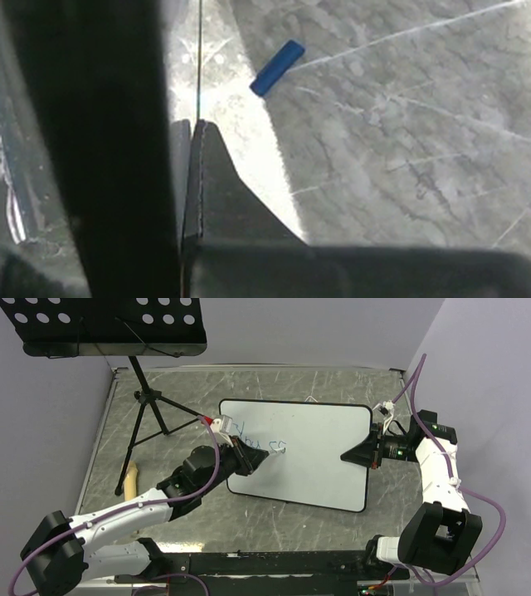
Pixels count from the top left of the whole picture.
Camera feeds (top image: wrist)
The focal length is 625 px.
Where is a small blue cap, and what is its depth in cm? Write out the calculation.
Location: (275, 68)
Endpoints: (254, 92), (299, 43)
Apparent size = √((299 - 254)² + (92 - 43)²) = 67 px
Actual size ≈ 4.2 cm
Distance = focal length · actual size / apparent size = 625 · 4.2 / 67 = 39.2 cm
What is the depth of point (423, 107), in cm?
33.8
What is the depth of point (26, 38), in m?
0.052
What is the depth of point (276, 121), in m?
0.384
